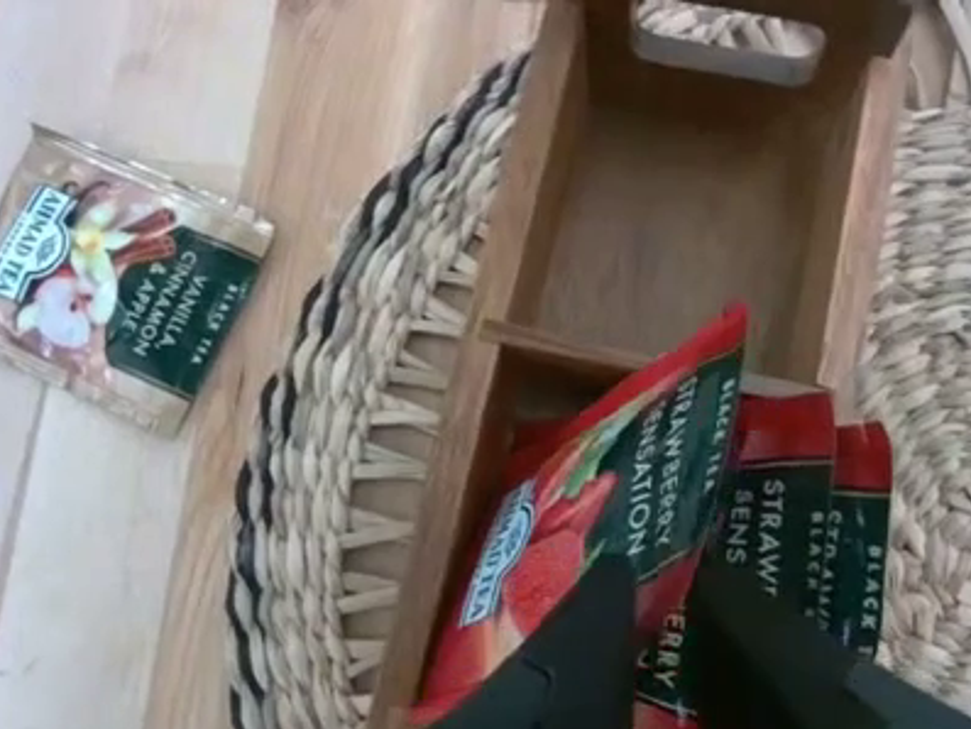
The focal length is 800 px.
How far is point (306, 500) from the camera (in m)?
0.203
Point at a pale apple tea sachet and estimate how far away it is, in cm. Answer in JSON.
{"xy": [103, 294], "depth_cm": 21.2}
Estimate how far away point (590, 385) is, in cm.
16.9
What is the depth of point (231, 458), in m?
0.212
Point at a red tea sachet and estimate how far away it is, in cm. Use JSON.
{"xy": [615, 478], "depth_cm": 12.8}
